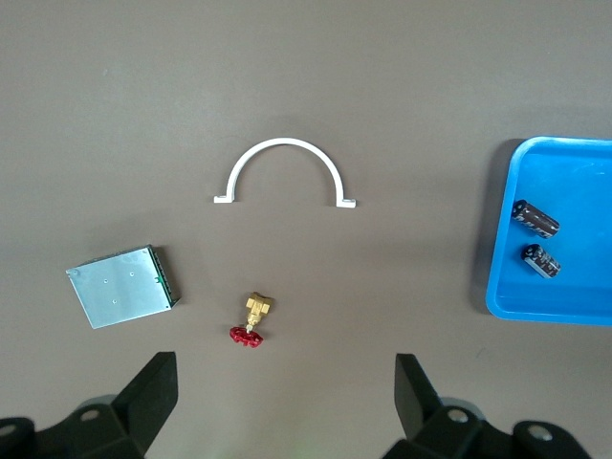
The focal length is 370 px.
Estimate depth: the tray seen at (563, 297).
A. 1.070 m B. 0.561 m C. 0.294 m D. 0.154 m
B.
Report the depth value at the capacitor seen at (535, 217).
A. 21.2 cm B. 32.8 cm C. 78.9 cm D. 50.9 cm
D.
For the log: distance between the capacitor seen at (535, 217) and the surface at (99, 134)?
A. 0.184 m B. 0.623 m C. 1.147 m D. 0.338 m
B.
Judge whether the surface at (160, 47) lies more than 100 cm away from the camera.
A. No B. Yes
A.
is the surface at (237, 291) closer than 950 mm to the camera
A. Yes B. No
A.
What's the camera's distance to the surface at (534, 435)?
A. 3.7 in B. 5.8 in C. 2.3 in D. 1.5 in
A.
